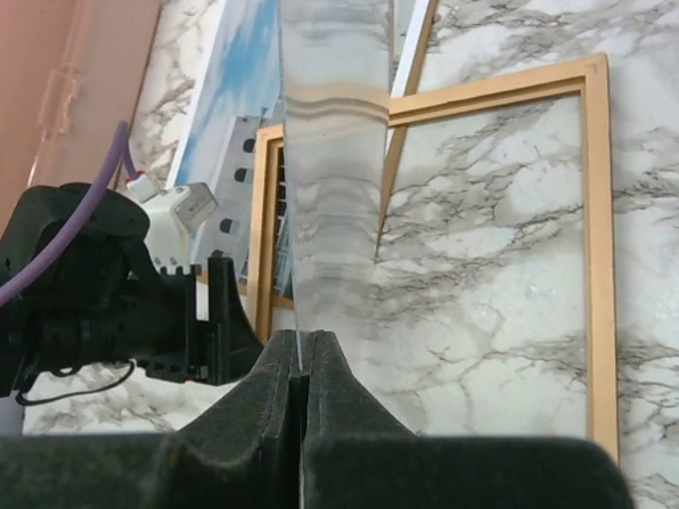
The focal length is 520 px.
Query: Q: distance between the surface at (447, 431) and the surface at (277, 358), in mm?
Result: 354
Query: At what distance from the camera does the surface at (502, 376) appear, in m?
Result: 0.416
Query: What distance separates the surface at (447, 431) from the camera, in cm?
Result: 43.1
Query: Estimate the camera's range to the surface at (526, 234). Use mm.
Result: 426
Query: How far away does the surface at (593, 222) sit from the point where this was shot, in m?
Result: 0.385
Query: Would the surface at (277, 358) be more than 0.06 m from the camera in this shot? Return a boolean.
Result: true
